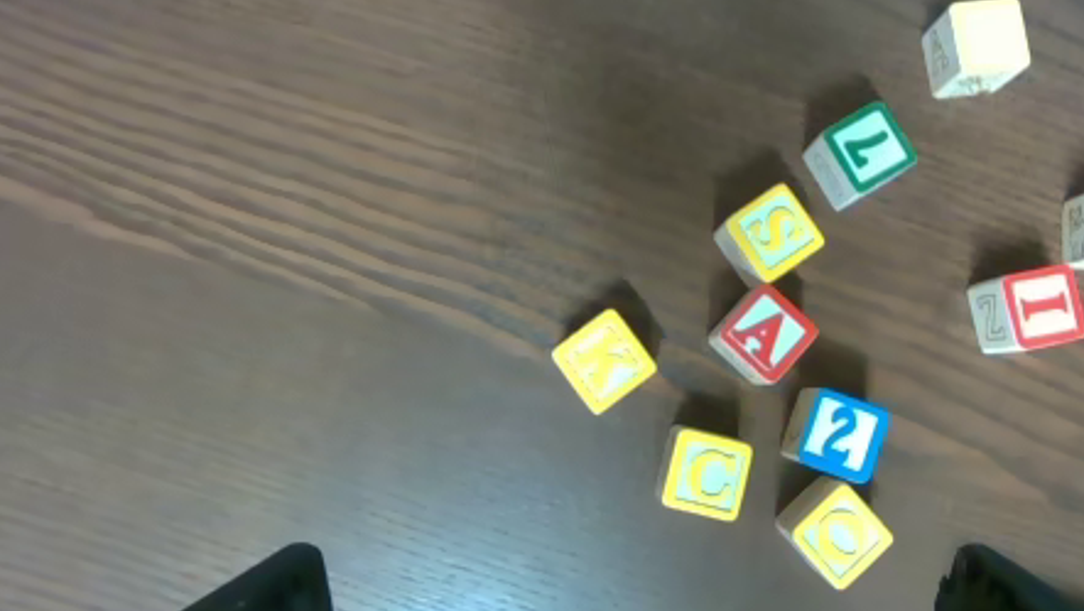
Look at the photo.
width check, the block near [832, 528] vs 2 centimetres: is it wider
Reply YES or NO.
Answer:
YES.
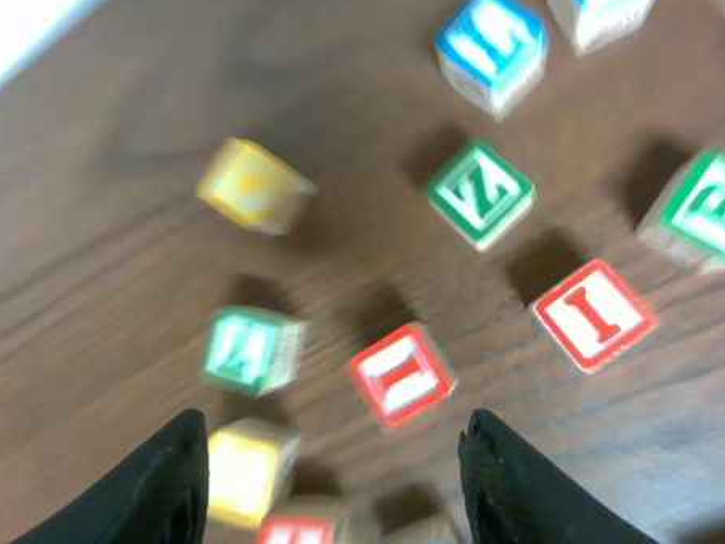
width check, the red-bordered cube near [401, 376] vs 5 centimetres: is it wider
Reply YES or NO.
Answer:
NO.
